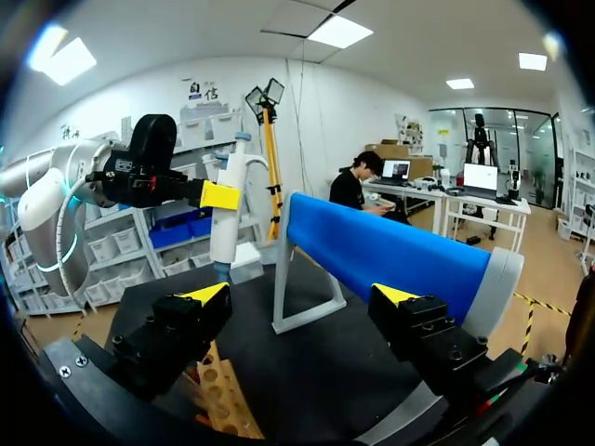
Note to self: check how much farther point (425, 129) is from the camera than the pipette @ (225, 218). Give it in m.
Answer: 3.91
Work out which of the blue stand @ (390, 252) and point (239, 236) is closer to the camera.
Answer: blue stand @ (390, 252)
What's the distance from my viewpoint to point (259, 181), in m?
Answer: 2.37
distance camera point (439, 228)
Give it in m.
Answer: 1.37
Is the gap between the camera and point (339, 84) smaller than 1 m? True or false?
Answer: False.
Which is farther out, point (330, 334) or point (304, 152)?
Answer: point (304, 152)
